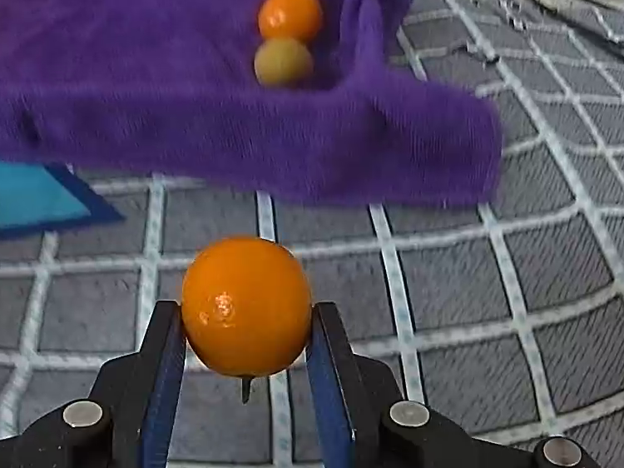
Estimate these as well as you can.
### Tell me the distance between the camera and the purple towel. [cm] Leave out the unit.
27.1

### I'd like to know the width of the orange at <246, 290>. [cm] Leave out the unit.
2.9

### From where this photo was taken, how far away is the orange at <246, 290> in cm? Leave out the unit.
10.8

